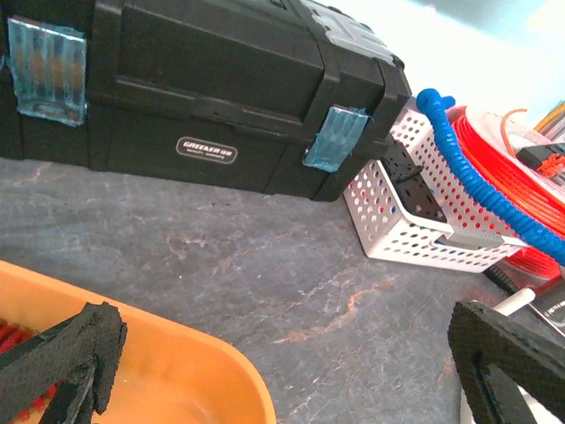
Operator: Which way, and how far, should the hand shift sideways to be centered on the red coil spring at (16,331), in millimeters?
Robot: Close to 176 mm left.
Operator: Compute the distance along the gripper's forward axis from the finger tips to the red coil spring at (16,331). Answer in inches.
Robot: The red coil spring at (16,331): 3.6 in.
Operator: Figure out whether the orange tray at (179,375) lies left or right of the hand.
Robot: I'm going with left.
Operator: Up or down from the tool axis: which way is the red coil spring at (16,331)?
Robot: It's down in the gripper's frame.
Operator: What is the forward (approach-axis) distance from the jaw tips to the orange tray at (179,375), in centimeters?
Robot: Approximately 8.9 cm.
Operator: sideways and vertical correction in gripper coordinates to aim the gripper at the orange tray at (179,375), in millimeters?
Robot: The gripper should go 75 mm left and 125 mm down.
